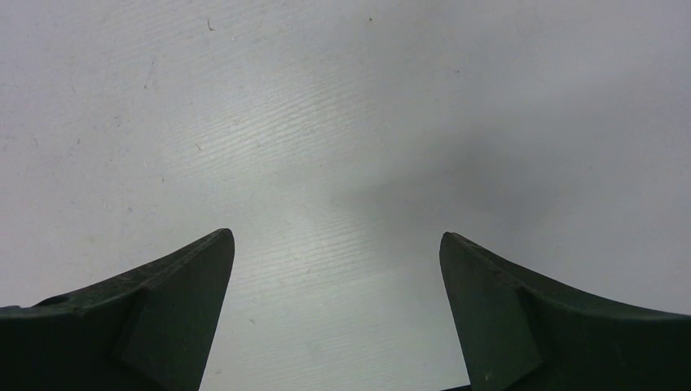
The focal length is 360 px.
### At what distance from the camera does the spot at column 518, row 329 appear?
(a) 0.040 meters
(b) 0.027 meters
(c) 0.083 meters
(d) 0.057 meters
c

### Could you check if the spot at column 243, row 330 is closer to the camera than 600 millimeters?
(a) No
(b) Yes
b

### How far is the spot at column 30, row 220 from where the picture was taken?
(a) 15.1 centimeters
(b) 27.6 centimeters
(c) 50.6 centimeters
b

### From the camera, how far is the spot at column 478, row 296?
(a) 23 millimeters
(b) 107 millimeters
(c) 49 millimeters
b

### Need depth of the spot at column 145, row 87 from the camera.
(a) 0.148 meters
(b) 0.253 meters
b

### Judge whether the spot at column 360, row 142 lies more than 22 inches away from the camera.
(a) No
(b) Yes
a

